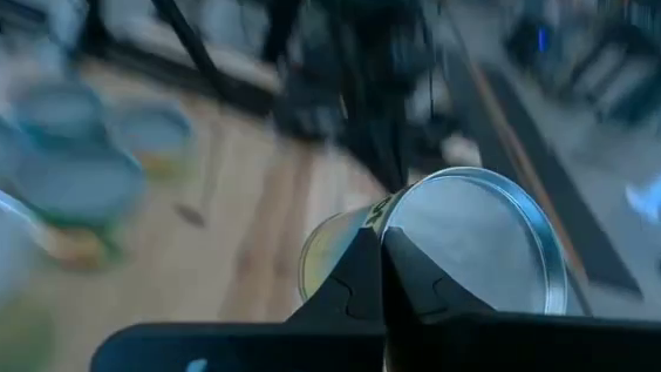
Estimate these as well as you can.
- Find the distance between the surface at (516,60) and the camera. Answer in a sentence.
- I'd say 4.89 m.
- How far from the camera would you say the surface at (634,96) is? Answer in a sentence.
- The surface at (634,96) sits about 4.16 m away.
- Distance from camera to the surface at (288,301): does it exceed 1 m?
- No
- What's the as-the-crow-flies distance from the surface at (634,96) to the surface at (531,180)? Tell me briefly.
- About 2.46 m, straight-line.
- Depth reading at the surface at (491,113)? Tell me briefly.
- Maybe 3.45 m.
- Can you see whether the surface at (212,163) or the surface at (631,202) is farther from the camera? Tell me briefly.
- Farther: the surface at (631,202)
- Report the depth value at the surface at (531,180). Tell me briefly.
- 2.84 m.
